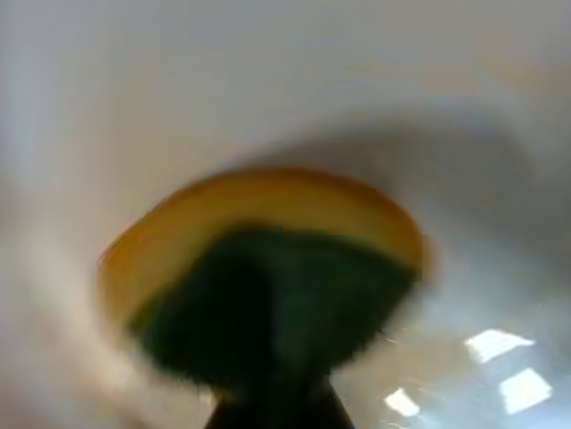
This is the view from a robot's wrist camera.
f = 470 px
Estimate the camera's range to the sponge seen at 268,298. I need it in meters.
About 0.080 meters.
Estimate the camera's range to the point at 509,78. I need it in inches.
About 2.9 inches.
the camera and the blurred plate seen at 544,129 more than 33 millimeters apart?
Yes.
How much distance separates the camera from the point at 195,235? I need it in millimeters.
About 82 millimeters.
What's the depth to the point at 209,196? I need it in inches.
About 3.2 inches.
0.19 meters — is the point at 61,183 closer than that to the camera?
Yes.
